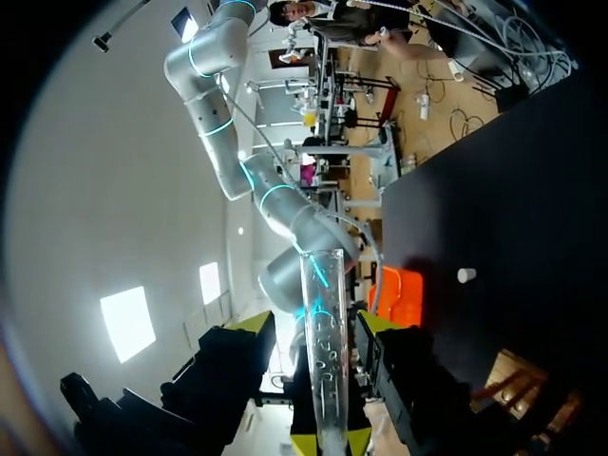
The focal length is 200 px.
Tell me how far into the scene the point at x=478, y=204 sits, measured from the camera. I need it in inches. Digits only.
8.9
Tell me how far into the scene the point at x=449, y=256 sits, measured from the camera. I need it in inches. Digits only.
12.1
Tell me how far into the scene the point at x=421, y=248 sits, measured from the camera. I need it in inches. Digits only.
16.1
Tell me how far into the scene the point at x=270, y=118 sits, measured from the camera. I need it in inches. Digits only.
204.6
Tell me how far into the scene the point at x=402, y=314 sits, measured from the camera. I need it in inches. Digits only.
14.8
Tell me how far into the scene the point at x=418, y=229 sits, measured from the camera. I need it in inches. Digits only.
16.6
